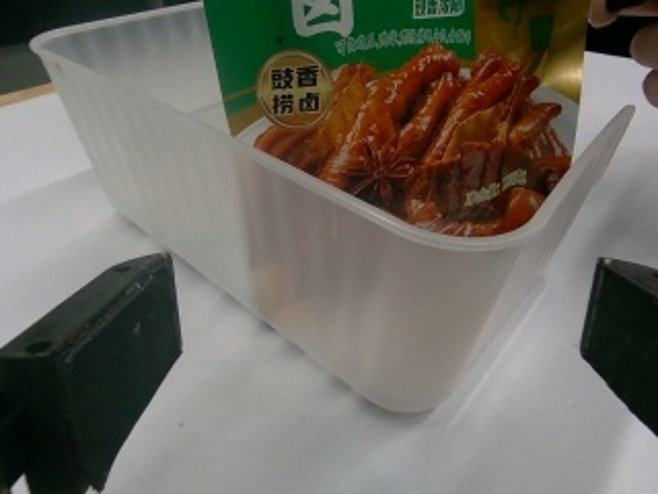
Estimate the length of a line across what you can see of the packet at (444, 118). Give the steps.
Actual size ≈ 13.8 cm
Endpoints: (229, 118), (574, 118)
Size in pixels = 574 - 229 = 345 px
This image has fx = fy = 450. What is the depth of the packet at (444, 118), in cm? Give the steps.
Distance from the camera = focal length × actual size / size in pixels = 450 × 13.8 / 345 = 18.0 cm
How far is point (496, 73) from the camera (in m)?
0.17
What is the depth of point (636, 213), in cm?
27.7
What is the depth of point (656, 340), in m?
0.07
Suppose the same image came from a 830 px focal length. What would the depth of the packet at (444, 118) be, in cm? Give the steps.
Distance from the camera = focal length × actual size / size in pixels = 830 × 13.8 / 345 = 33.2 cm
